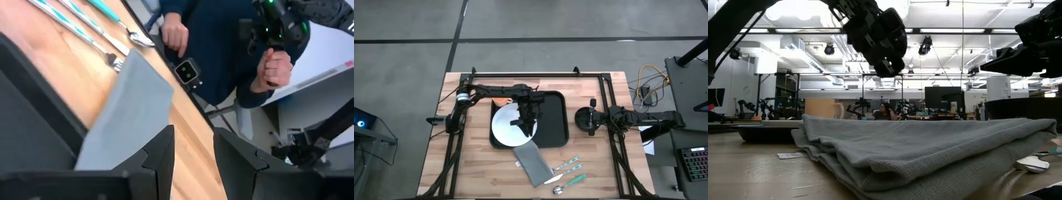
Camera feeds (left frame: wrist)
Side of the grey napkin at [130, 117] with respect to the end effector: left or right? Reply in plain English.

To line up with the grey napkin at [130, 117], the gripper must shift left.

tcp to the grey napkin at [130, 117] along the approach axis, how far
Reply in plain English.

The forward offset of the grey napkin at [130, 117] from the gripper's fingertips along the gripper's pointing direction is 16.9 cm.

